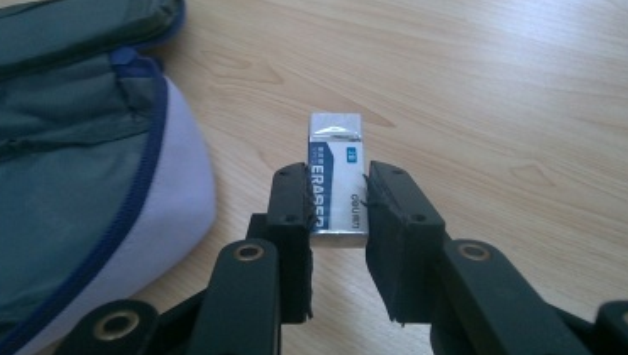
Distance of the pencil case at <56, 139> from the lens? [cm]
Approx. 19 centimetres
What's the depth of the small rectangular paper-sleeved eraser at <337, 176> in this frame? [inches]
Approx. 4 inches
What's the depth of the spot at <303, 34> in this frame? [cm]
Approx. 24 centimetres
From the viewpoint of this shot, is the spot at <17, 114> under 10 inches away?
Yes
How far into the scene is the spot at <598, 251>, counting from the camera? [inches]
Approx. 7 inches
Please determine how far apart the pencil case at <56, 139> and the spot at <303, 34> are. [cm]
Approx. 16 centimetres
